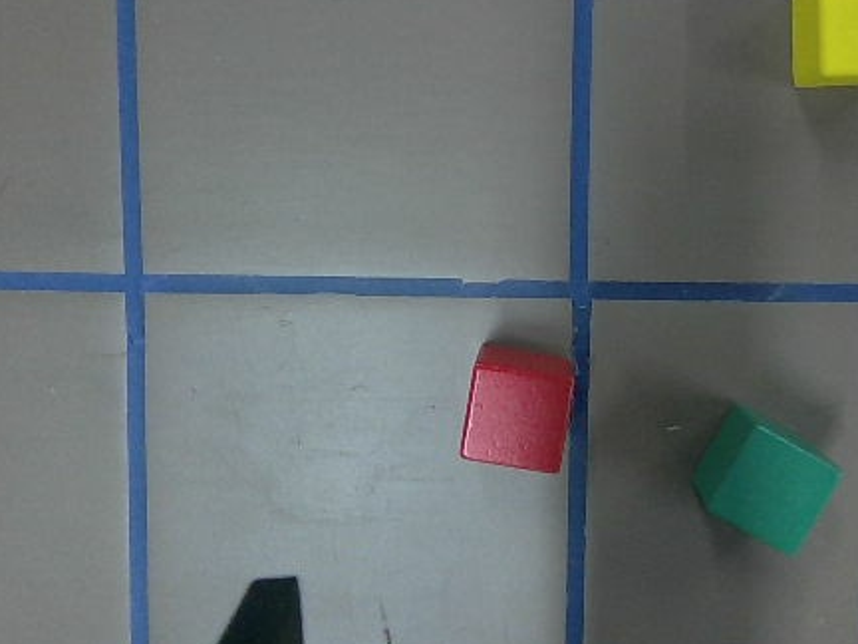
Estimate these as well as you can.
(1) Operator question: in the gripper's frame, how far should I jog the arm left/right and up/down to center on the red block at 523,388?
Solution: Left by 0.3 centimetres, then down by 3.3 centimetres.
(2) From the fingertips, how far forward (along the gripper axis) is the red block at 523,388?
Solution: Approx. 27.9 centimetres.
